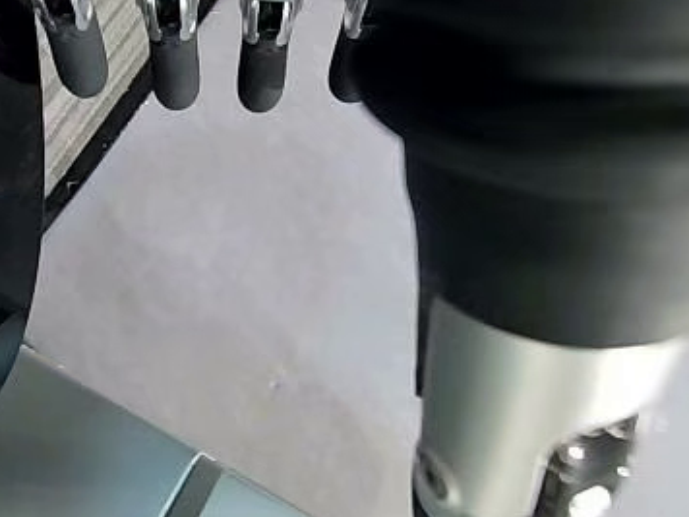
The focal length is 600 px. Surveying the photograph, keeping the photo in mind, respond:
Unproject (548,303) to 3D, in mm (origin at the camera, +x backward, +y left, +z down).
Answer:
(-70, -22, 5)

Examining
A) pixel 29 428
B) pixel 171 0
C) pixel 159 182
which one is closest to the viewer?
pixel 171 0

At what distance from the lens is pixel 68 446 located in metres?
0.298

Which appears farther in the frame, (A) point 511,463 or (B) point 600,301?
(A) point 511,463

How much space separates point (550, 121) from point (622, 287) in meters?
0.021

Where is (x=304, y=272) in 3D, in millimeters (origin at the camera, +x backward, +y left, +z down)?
(-887, 60, 20)

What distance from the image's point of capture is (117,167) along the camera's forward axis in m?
0.945

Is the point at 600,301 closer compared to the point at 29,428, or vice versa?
the point at 600,301

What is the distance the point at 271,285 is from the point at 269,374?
5.09 inches

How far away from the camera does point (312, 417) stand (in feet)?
2.652

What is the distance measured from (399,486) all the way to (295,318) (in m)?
0.251

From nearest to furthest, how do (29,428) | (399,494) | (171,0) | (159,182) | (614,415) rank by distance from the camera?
1. (614,415)
2. (171,0)
3. (29,428)
4. (399,494)
5. (159,182)

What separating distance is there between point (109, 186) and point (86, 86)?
2.731ft

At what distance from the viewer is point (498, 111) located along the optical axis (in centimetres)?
5.7

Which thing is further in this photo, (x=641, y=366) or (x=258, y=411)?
(x=258, y=411)

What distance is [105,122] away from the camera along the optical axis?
38.19 inches

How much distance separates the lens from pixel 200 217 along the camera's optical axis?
916 mm

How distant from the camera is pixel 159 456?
298mm

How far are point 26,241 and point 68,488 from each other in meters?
0.166

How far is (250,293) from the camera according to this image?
87.2 cm

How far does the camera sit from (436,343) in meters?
0.087

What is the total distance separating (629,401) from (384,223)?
843mm

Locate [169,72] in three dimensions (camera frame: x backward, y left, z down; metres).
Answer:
(-0.182, 0.055, -0.059)
